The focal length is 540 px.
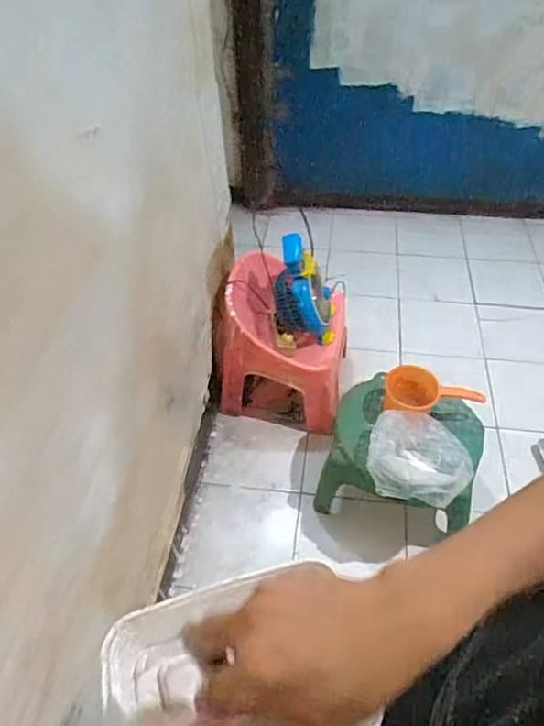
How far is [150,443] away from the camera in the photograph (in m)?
1.221

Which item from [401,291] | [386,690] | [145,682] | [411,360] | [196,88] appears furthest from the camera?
[401,291]

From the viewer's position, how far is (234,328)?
1386 millimetres

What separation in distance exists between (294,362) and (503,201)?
154.0 cm

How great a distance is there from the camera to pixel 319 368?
4.771 feet

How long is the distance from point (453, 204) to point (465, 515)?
61.72 inches

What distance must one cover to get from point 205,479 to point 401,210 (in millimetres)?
1516

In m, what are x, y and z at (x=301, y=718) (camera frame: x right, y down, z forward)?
(0.015, 0.180, 0.281)

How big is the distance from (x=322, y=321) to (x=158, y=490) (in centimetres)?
62.4

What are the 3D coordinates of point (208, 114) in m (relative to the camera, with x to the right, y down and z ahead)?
(-0.148, -0.577, 1.234)

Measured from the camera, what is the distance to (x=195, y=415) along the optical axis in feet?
4.449

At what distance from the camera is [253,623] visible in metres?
0.288

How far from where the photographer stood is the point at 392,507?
1.465 meters

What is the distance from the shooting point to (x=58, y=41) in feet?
3.048

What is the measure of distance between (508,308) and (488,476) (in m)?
0.708

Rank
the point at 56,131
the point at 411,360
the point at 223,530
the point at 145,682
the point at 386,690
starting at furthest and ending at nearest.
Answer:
the point at 411,360, the point at 223,530, the point at 56,131, the point at 145,682, the point at 386,690

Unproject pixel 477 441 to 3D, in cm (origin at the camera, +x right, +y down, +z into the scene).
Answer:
(50.6, 19.2, 132.1)

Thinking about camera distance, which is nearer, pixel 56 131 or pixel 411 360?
pixel 56 131

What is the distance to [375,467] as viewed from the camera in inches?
46.80

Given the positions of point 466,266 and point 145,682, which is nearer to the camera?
point 145,682

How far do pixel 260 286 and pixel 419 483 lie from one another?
683 mm

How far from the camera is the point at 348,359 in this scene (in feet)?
6.048
